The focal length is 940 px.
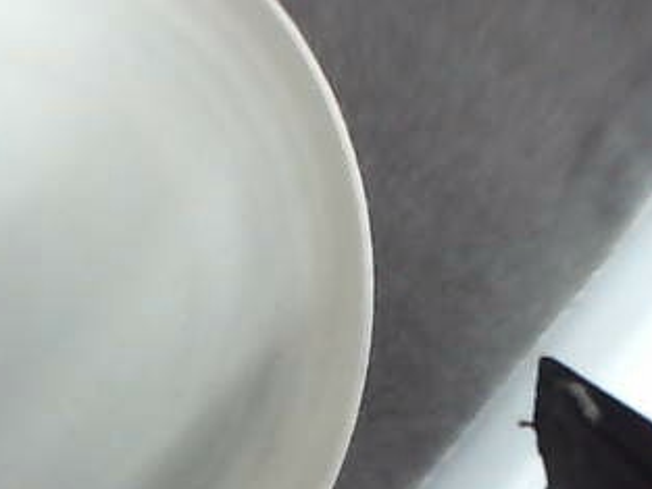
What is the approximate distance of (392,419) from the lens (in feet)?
0.725

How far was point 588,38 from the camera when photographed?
0.215 metres

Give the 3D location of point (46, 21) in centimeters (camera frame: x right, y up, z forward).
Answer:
(-6.8, 5.5, 22.4)

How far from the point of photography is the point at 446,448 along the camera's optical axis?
0.220 meters

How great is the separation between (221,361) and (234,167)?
44mm

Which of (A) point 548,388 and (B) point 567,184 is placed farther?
(B) point 567,184

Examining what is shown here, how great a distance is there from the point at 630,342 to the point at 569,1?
0.076m

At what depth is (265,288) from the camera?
8.42 inches

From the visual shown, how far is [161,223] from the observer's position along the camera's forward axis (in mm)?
221

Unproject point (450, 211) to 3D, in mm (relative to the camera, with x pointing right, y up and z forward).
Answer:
(28, 8, 219)

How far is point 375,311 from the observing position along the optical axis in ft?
0.725

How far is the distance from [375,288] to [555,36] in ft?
0.229

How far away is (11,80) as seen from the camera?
0.226 meters

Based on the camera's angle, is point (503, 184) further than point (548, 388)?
Yes

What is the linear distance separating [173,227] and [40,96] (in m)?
0.047

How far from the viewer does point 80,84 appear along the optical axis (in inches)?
8.80

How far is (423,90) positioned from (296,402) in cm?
7.6

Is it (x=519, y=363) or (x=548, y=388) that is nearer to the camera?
(x=548, y=388)

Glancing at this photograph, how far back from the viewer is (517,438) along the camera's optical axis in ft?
0.714

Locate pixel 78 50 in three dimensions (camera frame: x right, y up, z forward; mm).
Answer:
(-60, 47, 223)

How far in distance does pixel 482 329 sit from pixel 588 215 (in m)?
0.034
